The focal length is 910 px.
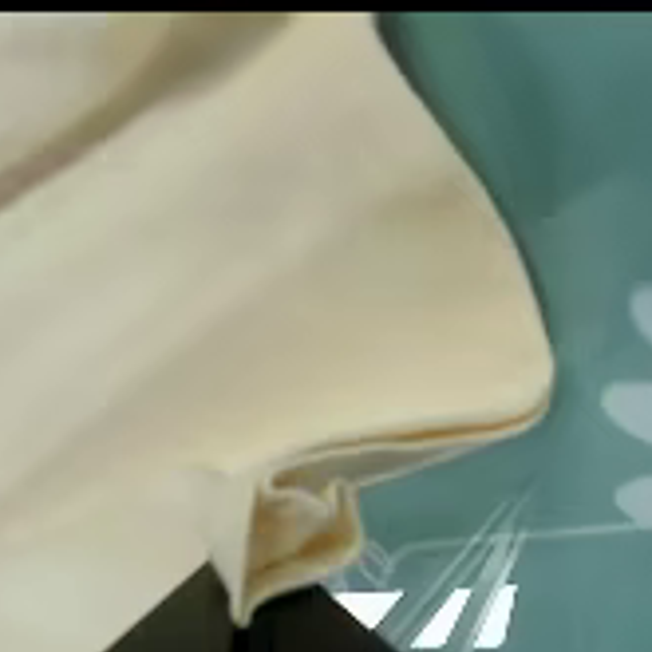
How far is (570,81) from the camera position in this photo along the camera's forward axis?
6.08 inches

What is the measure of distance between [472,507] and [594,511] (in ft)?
0.09

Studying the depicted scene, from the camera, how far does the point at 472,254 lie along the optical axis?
7.09 inches

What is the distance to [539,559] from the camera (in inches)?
8.20

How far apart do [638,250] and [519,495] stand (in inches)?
2.51

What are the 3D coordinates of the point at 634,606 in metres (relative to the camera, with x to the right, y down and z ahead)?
(0.066, 0.061, 0.200)

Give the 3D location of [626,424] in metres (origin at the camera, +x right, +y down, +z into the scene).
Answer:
(0.058, 0.019, 0.182)

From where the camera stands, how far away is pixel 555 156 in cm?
16.4

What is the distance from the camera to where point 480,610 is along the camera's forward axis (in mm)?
224

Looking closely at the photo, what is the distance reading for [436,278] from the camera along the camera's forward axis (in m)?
0.18

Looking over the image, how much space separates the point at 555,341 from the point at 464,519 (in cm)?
5.4

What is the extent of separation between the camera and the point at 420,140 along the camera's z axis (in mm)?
173

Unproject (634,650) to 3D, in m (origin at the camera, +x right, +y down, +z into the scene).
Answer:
(0.068, 0.072, 0.205)

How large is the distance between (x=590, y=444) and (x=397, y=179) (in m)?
0.07

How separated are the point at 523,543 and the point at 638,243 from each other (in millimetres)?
78

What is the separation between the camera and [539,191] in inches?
6.65

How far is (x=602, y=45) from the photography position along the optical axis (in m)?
0.15

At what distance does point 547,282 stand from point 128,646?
0.331 feet
